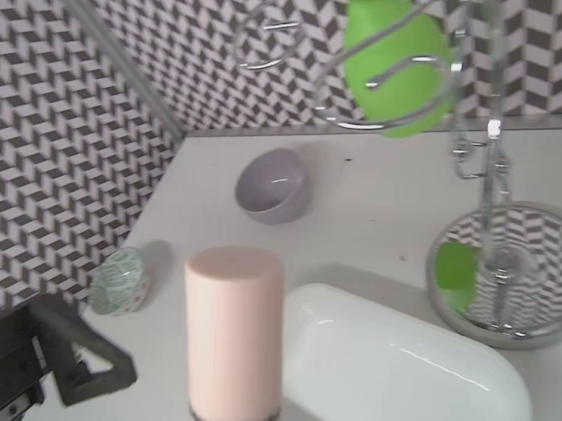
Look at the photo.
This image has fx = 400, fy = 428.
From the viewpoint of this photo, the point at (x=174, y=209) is 71.7 cm away.
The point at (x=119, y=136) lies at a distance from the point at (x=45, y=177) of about 17.9 cm.
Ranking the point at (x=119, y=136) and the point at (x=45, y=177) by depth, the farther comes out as the point at (x=119, y=136).
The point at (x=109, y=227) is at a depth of 78.9 cm.
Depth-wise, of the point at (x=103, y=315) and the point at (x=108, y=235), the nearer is the point at (x=103, y=315).
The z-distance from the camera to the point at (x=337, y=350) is 46.2 cm.
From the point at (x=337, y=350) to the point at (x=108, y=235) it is 54.4 cm.
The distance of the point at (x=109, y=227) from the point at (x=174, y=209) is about 18.2 cm.
